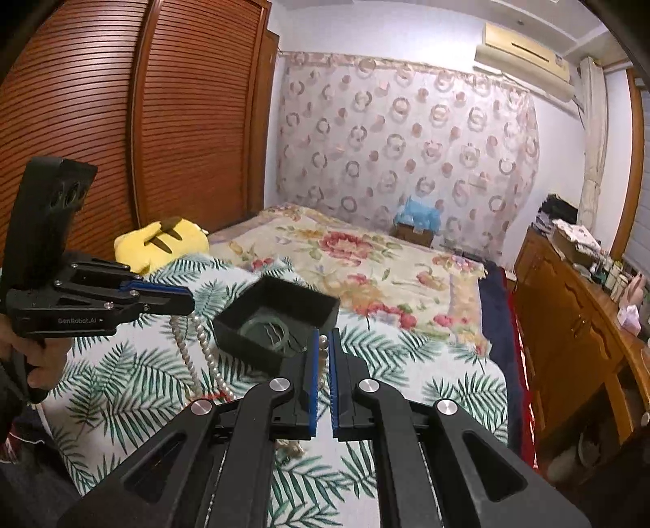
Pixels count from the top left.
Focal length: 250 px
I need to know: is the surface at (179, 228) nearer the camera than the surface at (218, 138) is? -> yes
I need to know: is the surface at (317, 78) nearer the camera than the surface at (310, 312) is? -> no
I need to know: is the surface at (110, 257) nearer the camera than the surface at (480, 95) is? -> yes
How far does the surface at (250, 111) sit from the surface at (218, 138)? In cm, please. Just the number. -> 27.2
